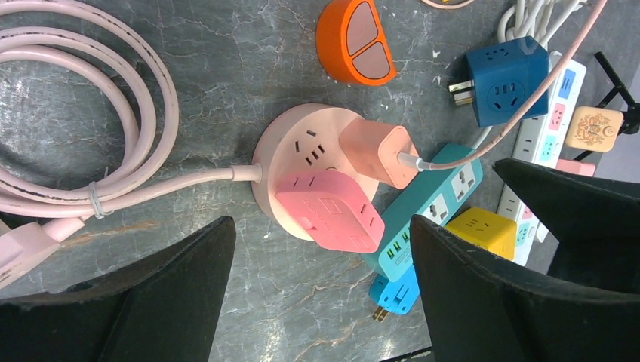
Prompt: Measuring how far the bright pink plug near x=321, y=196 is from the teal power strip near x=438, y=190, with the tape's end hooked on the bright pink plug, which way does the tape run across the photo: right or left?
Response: right

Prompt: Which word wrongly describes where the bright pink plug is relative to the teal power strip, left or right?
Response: right

